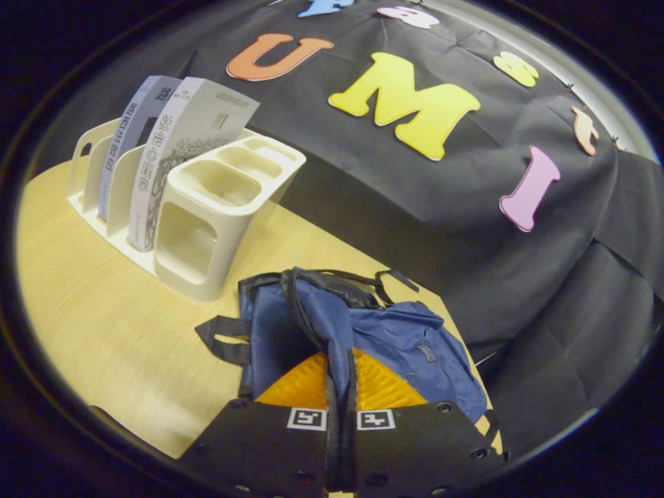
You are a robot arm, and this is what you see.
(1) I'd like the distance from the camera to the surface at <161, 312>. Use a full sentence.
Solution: The depth at the surface at <161, 312> is 0.198m.
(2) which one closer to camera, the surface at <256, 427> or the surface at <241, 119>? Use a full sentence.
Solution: Of the surface at <241, 119> and the surface at <256, 427>, the one nearer the lens is the surface at <256, 427>.
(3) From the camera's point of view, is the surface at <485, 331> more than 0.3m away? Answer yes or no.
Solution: Yes.
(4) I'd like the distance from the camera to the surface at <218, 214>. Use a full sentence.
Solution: The surface at <218, 214> appears at a camera distance of 0.187m.
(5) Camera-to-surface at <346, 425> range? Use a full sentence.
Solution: In this image, the depth of the surface at <346, 425> is roughly 0.059m.
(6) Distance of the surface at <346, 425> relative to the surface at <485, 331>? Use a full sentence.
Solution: The segment joining the surface at <485, 331> and the surface at <346, 425> has a length of 0.863m.
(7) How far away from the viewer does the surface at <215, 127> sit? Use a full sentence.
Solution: The surface at <215, 127> has a depth from the camera of 0.234m.
